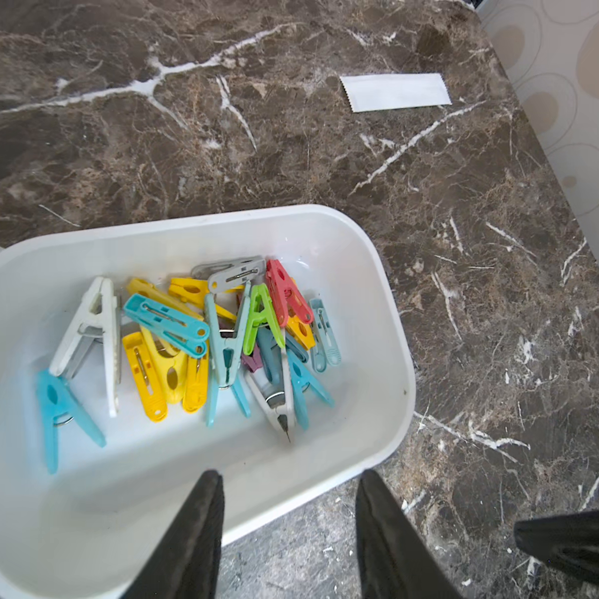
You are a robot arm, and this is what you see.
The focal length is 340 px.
<question>To center the gripper on the white storage box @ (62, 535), go left or right?</question>
<answer>I'm going with left.</answer>
